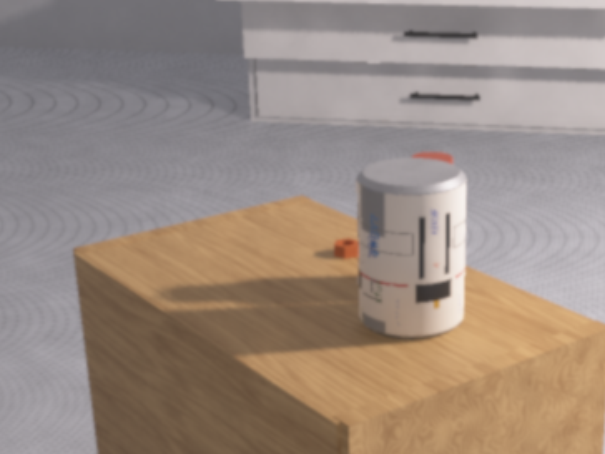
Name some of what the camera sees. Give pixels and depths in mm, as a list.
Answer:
- can (411, 246): 772 mm

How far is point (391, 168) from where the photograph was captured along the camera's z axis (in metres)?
0.800

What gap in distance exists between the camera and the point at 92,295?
3.187 feet

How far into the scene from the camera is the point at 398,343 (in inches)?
31.25

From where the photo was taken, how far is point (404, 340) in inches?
31.43

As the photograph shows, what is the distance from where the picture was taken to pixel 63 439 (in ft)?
4.395

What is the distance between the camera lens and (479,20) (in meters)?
2.411

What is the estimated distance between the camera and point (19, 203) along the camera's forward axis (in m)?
2.173

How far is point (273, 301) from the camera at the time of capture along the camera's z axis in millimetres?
871
